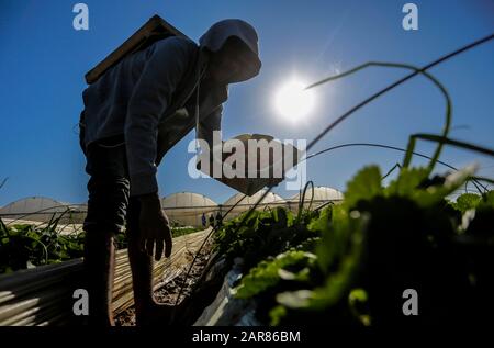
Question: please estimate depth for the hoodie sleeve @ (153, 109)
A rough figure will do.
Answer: roughly 1.4 m

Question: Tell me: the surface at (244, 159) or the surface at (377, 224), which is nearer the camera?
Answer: the surface at (377, 224)

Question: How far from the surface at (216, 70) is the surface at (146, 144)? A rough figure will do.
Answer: roughly 0.6 m

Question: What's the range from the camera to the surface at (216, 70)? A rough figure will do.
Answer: roughly 1.8 m

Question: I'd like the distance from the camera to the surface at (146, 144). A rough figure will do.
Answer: roughly 1.4 m

